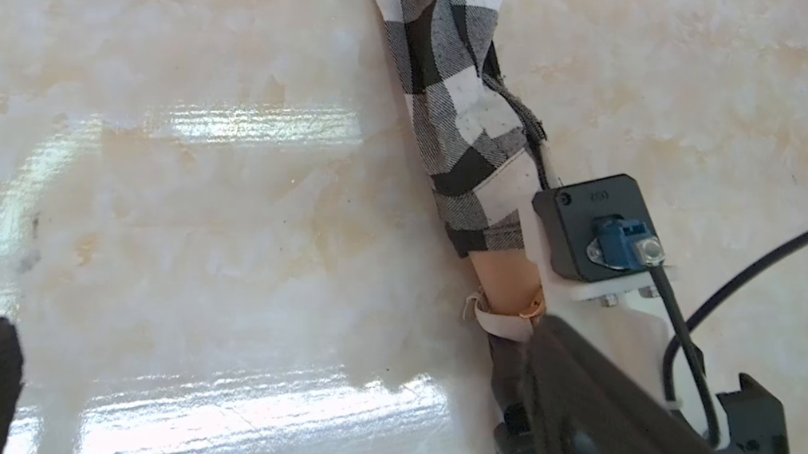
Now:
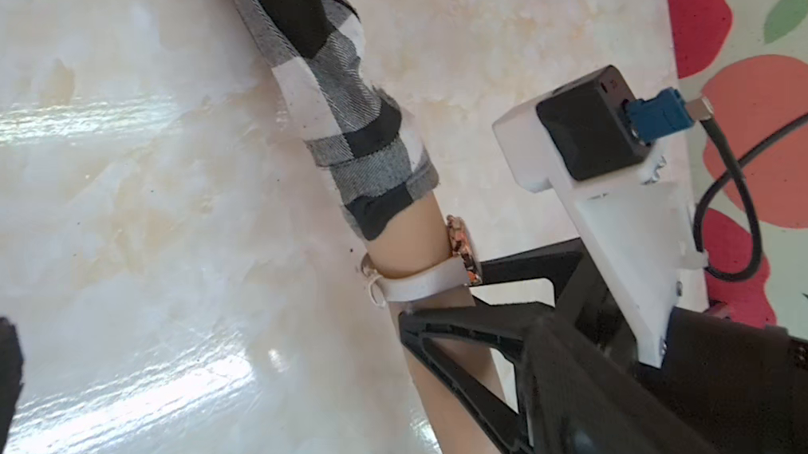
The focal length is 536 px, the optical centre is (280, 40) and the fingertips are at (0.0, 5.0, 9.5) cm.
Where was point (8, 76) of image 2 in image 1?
[232, 88]
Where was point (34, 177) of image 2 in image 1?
[251, 176]
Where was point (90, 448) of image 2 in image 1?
[289, 424]
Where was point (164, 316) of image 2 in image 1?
[358, 320]
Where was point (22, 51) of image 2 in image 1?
[244, 66]
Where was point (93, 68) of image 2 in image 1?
[301, 84]
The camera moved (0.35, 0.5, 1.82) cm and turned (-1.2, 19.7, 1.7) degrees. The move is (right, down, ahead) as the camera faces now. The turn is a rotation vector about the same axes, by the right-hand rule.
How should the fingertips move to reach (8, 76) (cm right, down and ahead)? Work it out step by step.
Same point in image 1: (232, 88)
Lens distortion: small
Corrected for the turn = (232, 88) rotated by (1.2, -19.7, -1.7) degrees = (34, 85)
Parallax in x = 34 - 8 = 26 px
Pixels from centre = 34 - 280 = -246 px
Depth = (focal length * move right - pixels from centre * move ahead) / parallax = (536 * 0.35 - (-246) * 1.82) / 26 = (187.6 - (-447.72)) / 26 = 635.32 / 26 = 24.4 cm
Right of the camera = (x - centre x) * depth / focal length = (8 - 280) * 24.4 / 536 = -12.4 cm
Down from the camera = (y - centre y) * depth / focal length = (76 - 40) * 24.4 / 536 = 1.6 cm
Offset = (right, down, depth) - fingertips = (-12.4, 1.6, 24.4) - (0.0, 5.0, 9.5) = (-12.4, -3.4, 14.9) cm
If I closed now, would that point be between the fingertips? no
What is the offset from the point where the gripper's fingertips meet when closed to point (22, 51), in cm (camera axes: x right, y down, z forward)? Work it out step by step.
Same point in image 1: (244, 66)
Lens distortion: small
Corrected for the turn = (244, 66) rotated by (1.2, -19.7, -1.7) degrees = (47, 61)
Parallax in x = 47 - 22 = 25 px
Pixels from centre = 47 - 280 = -233 px
Depth = (focal length * move right - pixels from centre * move ahead) / parallax = (536 * 0.35 - (-233) * 1.82) / 25 = (187.6 - (-424.06)) / 25 = 611.66 / 25 = 24.5 cm
Right of the camera = (x - centre x) * depth / focal length = (22 - 280) * 24.5 / 536 = -11.8 cm
Down from the camera = (y - centre y) * depth / focal length = (51 - 40) * 24.5 / 536 = 0.5 cm
Offset = (right, down, depth) - fingertips = (-11.8, 0.5, 24.5) - (0.0, 5.0, 9.5) = (-11.8, -4.5, 15.0) cm
If I closed now, would that point be between the fingertips? no
